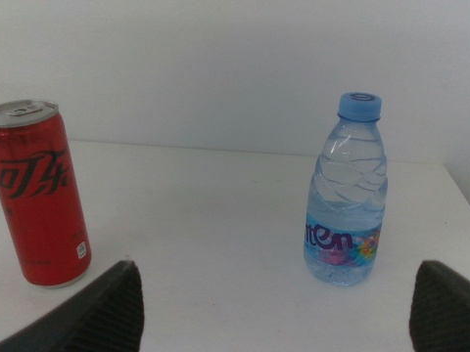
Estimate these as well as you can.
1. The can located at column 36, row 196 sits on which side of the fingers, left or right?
left
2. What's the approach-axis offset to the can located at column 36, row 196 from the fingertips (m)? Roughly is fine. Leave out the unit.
0.20
